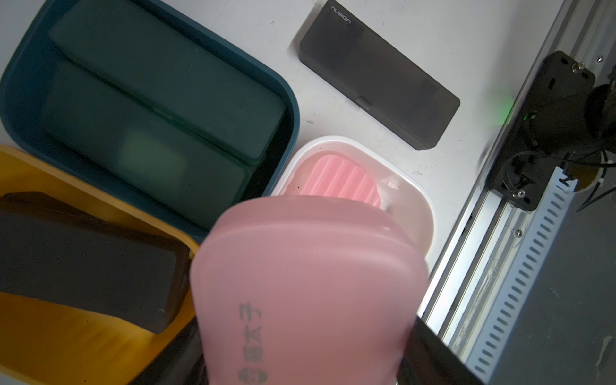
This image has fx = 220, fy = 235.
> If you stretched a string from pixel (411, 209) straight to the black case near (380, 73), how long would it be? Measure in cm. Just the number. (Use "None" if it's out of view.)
15.1
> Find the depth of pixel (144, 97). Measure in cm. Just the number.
19.1
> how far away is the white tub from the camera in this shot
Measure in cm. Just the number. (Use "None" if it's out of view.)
22.2
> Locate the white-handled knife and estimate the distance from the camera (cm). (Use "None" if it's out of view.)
None
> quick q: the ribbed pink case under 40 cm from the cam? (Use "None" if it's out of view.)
Yes.
